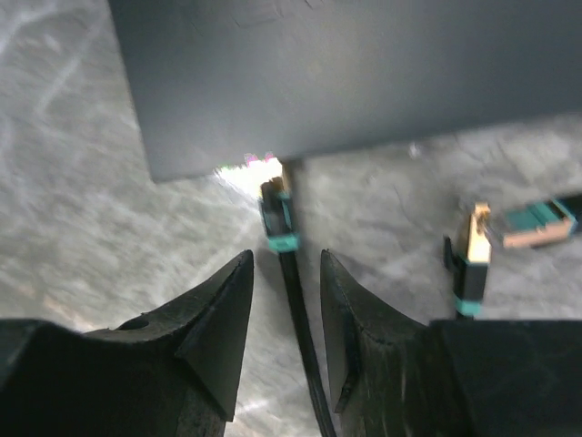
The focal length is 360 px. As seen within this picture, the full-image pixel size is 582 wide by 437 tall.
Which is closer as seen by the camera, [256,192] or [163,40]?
[163,40]

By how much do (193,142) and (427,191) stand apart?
89 mm

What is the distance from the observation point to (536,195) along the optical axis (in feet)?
0.429

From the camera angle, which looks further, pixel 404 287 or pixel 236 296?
pixel 404 287

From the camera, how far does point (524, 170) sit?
5.10 inches

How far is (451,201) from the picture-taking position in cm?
13.7

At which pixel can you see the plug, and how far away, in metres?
(277,214), 0.140 metres

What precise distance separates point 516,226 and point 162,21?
13.3 centimetres

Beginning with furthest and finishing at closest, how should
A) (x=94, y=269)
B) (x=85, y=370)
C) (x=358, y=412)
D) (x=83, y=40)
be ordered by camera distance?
1. (x=94, y=269)
2. (x=83, y=40)
3. (x=358, y=412)
4. (x=85, y=370)

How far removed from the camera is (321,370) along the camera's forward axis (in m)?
0.166

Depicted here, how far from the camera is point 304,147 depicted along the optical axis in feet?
0.386

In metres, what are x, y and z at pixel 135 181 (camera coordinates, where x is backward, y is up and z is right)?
(-0.160, 0.016, -0.073)

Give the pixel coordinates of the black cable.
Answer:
[307,364]

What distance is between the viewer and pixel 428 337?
0.116 feet

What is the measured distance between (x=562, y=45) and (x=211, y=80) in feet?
0.347

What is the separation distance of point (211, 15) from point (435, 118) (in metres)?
0.078

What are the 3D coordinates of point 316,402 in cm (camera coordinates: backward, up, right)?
(-16.6, -8.7, 0.9)

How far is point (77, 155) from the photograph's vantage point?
162 mm

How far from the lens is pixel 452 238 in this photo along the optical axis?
0.140 m
